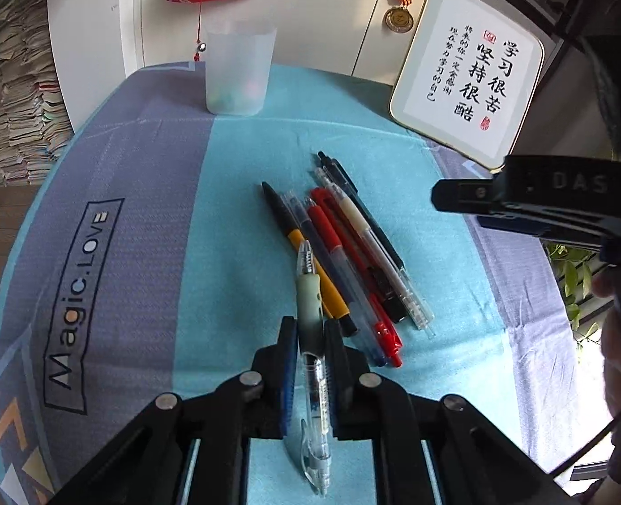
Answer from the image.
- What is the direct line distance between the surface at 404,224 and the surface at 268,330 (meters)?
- Around 0.144 m.
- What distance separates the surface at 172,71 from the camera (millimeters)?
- Around 306 mm.
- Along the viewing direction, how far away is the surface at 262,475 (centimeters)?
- Around 11.1 cm.
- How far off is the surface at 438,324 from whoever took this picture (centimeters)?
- Around 18.1 cm.
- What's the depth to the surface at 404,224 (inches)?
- Around 8.9 in.
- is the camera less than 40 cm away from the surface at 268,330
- Yes.
